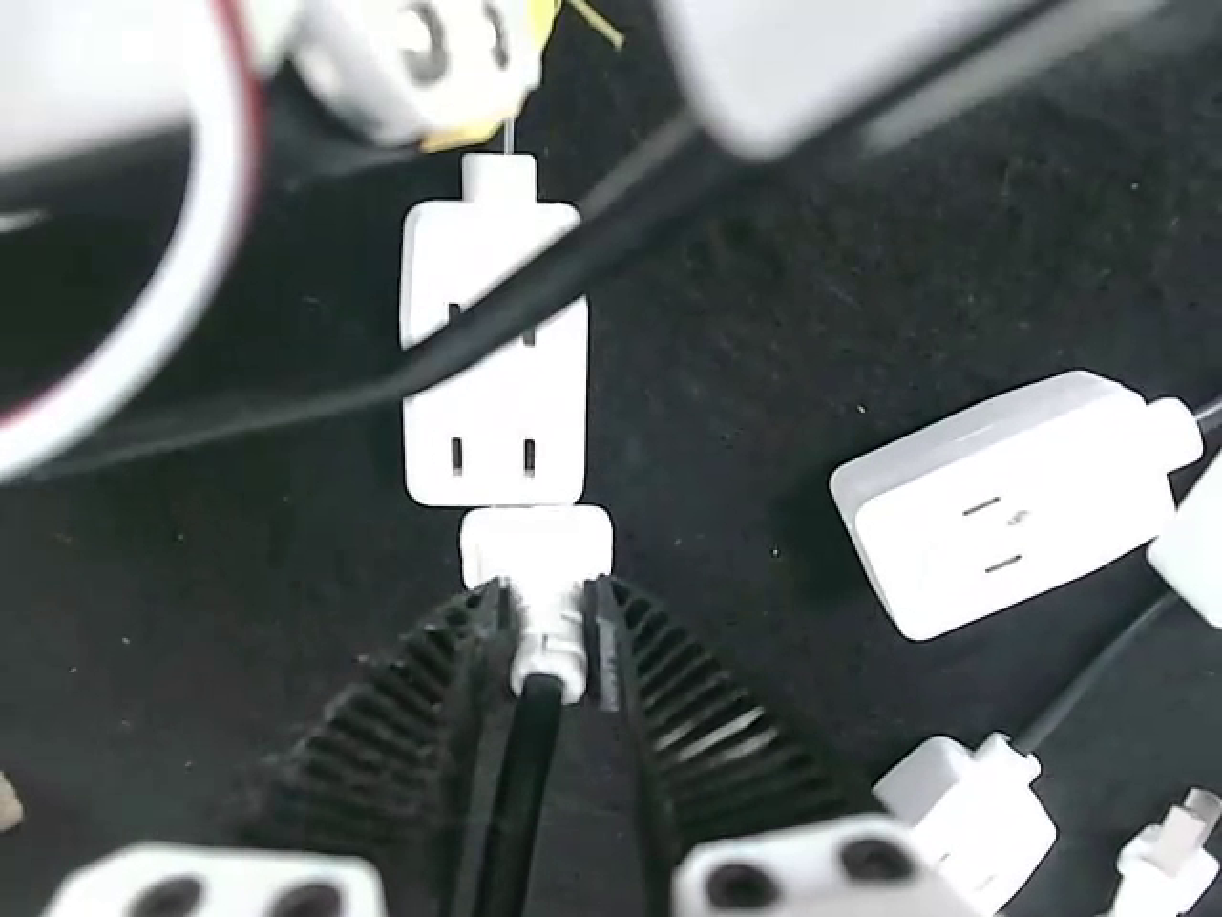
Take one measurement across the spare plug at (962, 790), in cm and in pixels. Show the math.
Real size: about 3.7 cm
Edge pixels: (919, 747), (1038, 866)
Size in pixels = sqrt((1038 - 919)^2 + (866 - 747)^2) = 168 px
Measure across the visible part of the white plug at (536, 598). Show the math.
Real size: about 2.5 cm
Edge pixels: (536, 509), (536, 673)
Size in pixels = 673 - 509 = 164 px
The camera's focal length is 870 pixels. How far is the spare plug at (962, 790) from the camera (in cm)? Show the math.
Distance from the camera = focal length * real size / size in pixels = 870 * 3.7 / 168 = 19.2 cm
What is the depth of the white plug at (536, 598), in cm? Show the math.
Distance from the camera = focal length * real size / size in pixels = 870 * 2.5 / 164 = 13.3 cm
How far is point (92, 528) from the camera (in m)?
0.174
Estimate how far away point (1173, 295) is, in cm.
14.3
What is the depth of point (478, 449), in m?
0.138
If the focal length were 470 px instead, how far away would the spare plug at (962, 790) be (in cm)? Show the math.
Distance from the camera = focal length * real size / size in pixels = 470 * 3.7 / 168 = 10.4 cm
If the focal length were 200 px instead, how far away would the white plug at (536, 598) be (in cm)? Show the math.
Distance from the camera = focal length * real size / size in pixels = 200 * 2.5 / 164 = 3.0 cm
